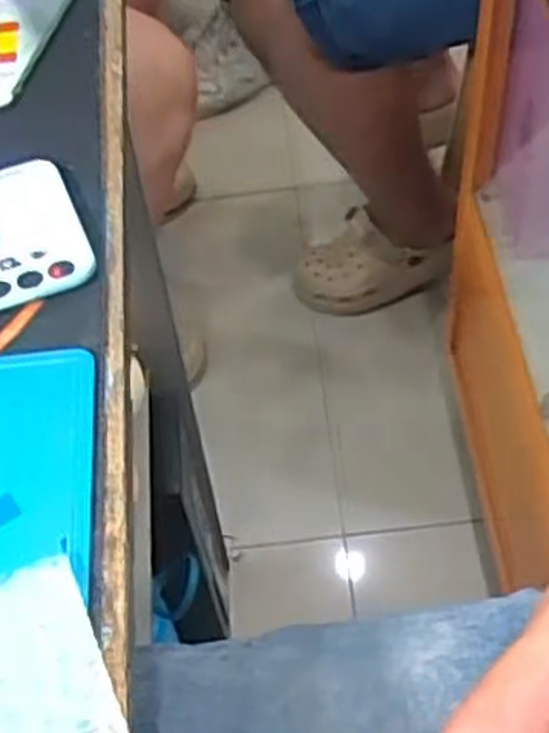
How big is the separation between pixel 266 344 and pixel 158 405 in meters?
0.48

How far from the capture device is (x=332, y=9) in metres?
0.94

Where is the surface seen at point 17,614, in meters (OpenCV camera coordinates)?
(-0.081, 0.078, 0.297)

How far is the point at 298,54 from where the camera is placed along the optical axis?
3.282ft

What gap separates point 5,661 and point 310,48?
2.637ft

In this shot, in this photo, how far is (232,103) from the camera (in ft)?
5.26

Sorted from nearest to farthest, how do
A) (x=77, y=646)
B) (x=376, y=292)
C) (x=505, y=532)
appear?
(x=77, y=646) < (x=505, y=532) < (x=376, y=292)

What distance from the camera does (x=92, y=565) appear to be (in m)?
0.32

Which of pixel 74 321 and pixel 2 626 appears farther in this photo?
pixel 74 321

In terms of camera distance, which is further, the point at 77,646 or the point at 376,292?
the point at 376,292

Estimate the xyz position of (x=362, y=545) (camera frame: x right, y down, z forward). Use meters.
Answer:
(0.102, 0.209, 1.115)

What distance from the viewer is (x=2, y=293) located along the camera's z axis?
390 mm

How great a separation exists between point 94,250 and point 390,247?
0.90 meters

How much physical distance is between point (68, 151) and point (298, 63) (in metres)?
0.62

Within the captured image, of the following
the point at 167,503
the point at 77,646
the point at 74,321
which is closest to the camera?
the point at 77,646

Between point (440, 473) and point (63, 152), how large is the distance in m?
0.82

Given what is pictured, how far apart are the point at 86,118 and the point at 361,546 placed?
29.68 inches

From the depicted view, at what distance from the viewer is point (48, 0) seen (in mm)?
505

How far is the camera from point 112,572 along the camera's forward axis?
31.7cm

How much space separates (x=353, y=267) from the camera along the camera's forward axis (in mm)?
1294

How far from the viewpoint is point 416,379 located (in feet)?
4.08

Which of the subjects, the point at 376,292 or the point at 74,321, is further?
the point at 376,292

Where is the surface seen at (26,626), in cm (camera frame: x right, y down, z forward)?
(-7.7, 8.1, 29.4)
